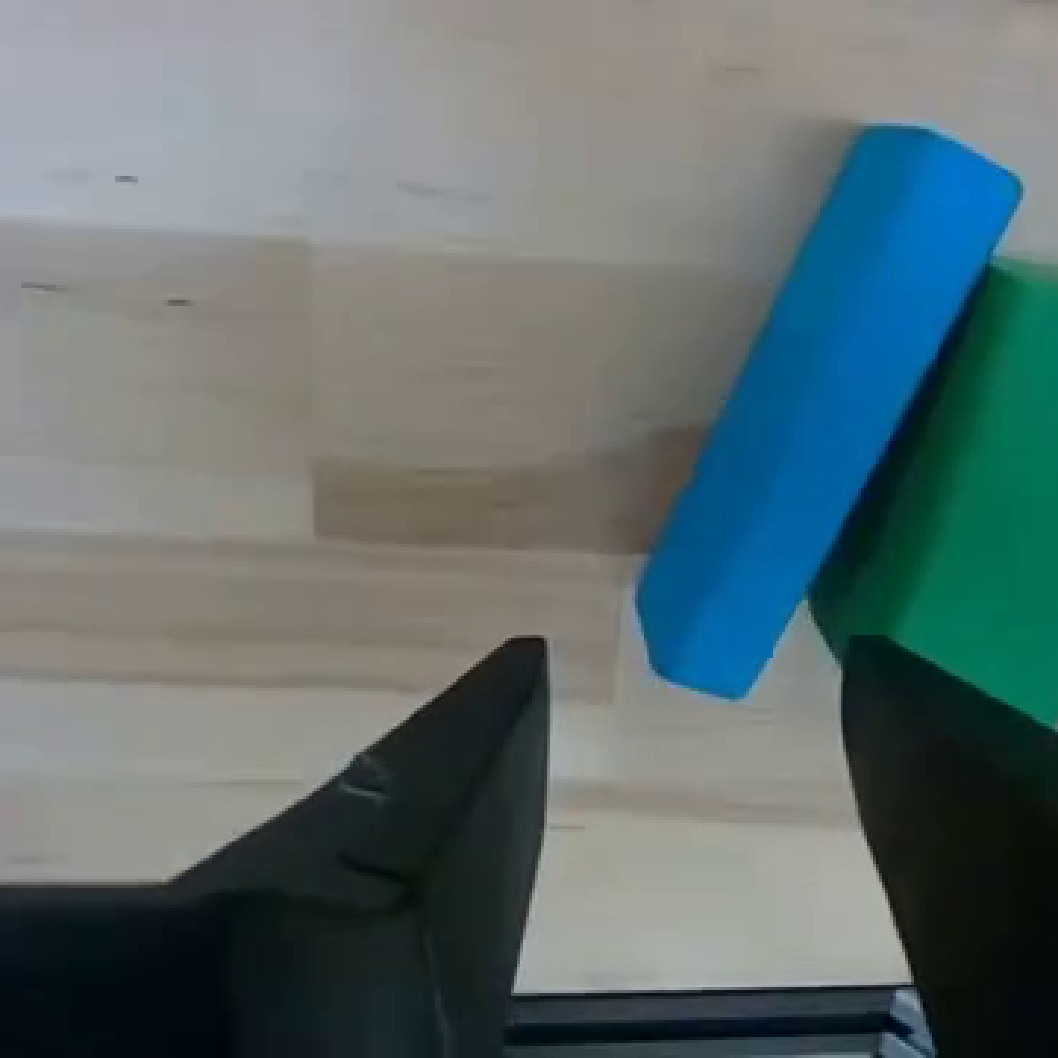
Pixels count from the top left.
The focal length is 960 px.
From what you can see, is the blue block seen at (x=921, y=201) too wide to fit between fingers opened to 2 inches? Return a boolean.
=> False
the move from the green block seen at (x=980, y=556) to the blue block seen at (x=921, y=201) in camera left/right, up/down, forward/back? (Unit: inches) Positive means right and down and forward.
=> -0.4, -1.7, -0.4
